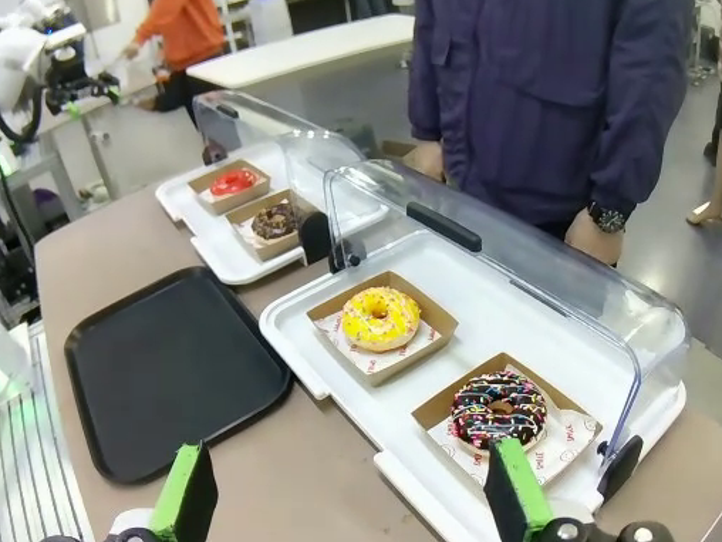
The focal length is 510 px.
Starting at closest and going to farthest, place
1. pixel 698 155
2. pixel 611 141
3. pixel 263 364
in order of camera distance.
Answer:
pixel 263 364, pixel 611 141, pixel 698 155

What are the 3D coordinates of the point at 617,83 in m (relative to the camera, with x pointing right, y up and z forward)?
(0.357, 0.268, 0.628)

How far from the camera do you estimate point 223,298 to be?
2.399ft

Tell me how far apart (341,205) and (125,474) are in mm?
430

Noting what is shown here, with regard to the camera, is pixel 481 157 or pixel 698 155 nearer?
pixel 481 157

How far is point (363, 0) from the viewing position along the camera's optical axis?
4094 millimetres

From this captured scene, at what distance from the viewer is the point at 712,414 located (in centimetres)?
125.4

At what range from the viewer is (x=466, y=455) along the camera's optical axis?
18.01 inches

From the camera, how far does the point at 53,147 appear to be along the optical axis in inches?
83.92

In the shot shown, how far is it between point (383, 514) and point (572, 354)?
285 mm

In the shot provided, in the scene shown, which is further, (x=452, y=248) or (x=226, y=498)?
(x=452, y=248)

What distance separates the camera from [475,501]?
1.402 ft

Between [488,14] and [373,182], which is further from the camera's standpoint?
[488,14]

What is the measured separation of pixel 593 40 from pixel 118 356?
0.794 metres

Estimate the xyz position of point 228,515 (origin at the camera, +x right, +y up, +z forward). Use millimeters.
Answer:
(-132, -237, 452)

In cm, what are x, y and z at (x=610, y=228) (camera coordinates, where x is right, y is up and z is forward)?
(38.5, 6.9, 73.1)

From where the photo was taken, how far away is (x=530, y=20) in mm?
645

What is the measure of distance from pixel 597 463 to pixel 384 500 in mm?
205

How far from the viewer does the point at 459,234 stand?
0.428 meters

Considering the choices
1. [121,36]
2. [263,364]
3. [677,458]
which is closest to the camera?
[677,458]

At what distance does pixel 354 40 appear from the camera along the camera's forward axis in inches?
79.37

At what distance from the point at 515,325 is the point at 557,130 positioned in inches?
12.33

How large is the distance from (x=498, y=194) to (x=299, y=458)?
1.787 feet
